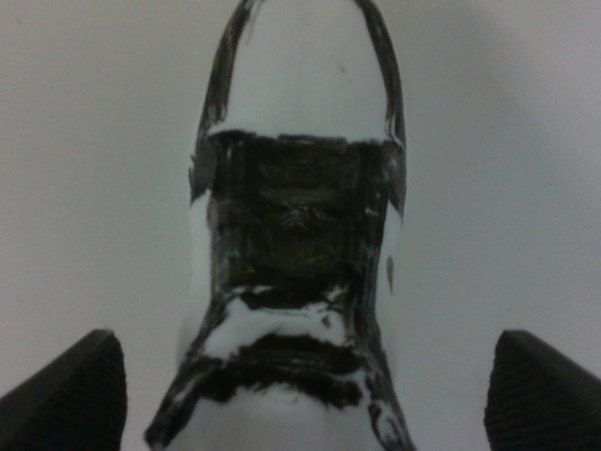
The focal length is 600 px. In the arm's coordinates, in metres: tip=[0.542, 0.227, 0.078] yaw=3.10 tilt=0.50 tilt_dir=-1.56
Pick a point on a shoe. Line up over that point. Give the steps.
Shoe: at (299, 225)
Where the gripper would land: (311, 370)
Offset right in the image ~ -0.002 m
Offset up in the image ~ 0.028 m
Image right, in the arm's axes = (cos(yaw), sin(yaw)) = (cos(3.10), sin(3.10)) = (-0.999, 0.042)
Image up, in the arm's axes = (-sin(yaw), cos(yaw)) = (-0.042, -0.999)
Move = offset right * image right + offset up * image up = -0.002 * (-0.999, 0.042) + 0.028 * (-0.042, -0.999) = (0.001, -0.028) m
Target = tip + move = (0.542, 0.227) + (0.001, -0.028) = (0.543, 0.199) m
Length of the move = sqrt(0.001**2 + (-0.028)**2) = 0.028 m
Lined up to begin with (within 0.02 m)? 0.028 >= 0.02, so no
